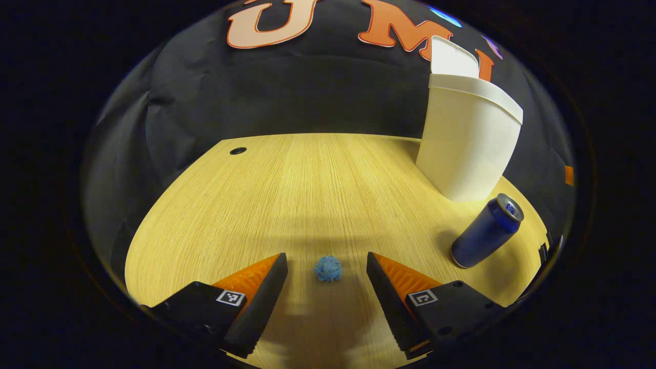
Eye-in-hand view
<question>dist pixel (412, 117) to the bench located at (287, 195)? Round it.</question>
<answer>52 cm</answer>
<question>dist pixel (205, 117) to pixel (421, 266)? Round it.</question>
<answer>72 cm</answer>
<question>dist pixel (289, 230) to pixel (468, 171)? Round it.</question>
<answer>32 cm</answer>
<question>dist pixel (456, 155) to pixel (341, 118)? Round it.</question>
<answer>38 cm</answer>
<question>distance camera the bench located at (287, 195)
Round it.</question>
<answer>27 cm</answer>
